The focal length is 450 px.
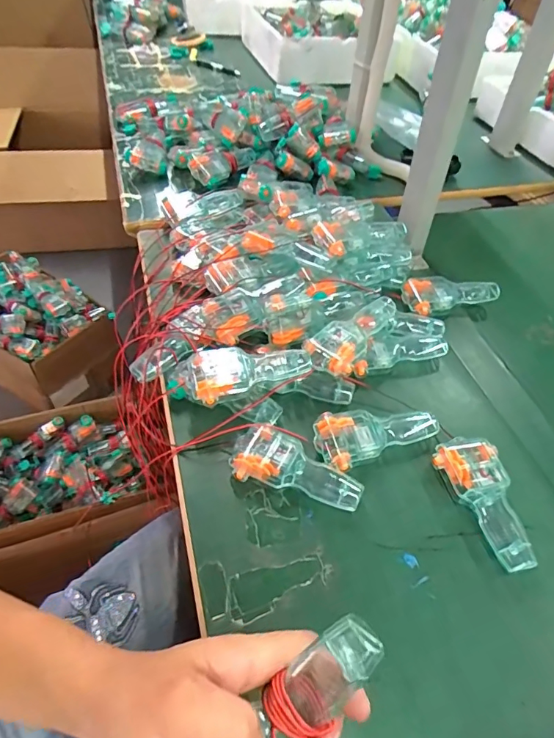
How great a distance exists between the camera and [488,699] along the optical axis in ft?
1.02

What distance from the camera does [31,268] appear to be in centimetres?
132.7

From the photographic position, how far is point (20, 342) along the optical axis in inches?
45.18

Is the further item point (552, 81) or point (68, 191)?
point (68, 191)

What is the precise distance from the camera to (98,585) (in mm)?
516

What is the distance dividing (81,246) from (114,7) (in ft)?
2.67

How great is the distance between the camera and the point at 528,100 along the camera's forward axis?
33.79 inches

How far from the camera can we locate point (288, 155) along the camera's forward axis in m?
0.76

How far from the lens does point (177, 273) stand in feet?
1.91

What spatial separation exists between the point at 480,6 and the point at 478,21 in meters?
0.01

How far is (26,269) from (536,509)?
1399mm

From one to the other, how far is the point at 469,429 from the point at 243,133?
62.4 centimetres

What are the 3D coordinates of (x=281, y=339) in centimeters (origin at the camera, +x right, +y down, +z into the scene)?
(0.5, -3.3, 50.2)

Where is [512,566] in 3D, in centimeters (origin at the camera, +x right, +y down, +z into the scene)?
(19.6, 16.5, 36.5)

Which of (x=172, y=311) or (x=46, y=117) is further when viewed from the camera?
(x=46, y=117)

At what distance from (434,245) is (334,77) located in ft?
1.79

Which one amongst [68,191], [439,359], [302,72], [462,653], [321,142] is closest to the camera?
[462,653]

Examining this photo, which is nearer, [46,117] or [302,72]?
[302,72]

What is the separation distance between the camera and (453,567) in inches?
14.89

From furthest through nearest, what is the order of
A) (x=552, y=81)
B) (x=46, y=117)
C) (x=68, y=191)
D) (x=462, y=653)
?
(x=46, y=117)
(x=68, y=191)
(x=552, y=81)
(x=462, y=653)

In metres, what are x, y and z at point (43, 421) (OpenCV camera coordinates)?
(-0.517, 0.117, 1.002)

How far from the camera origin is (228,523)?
15.62 inches

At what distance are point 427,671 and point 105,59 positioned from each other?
4.780ft
